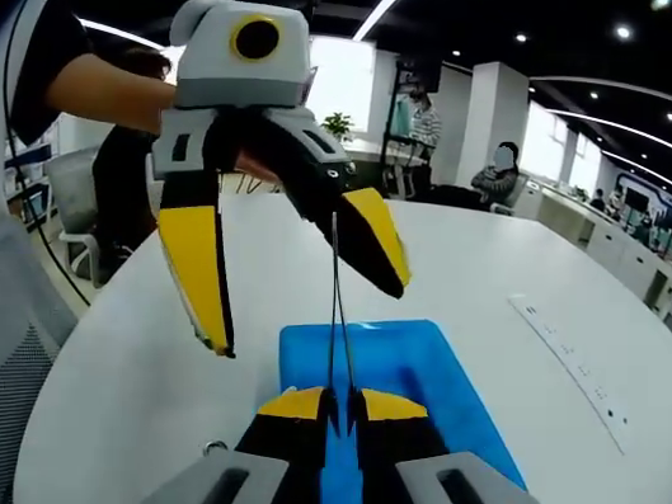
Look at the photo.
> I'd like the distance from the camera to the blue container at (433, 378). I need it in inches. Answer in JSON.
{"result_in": 7.0}
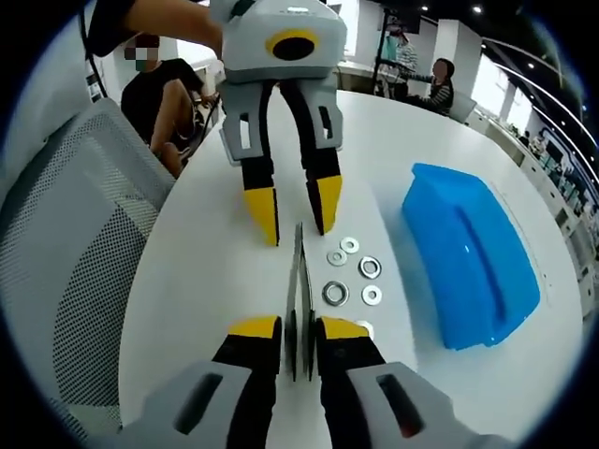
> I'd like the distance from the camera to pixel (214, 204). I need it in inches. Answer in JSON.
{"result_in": 7.2}
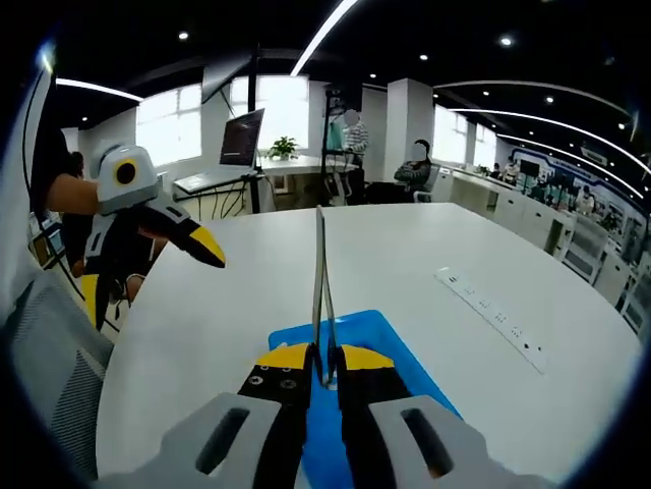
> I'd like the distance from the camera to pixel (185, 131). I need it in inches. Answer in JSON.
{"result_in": 122.1}
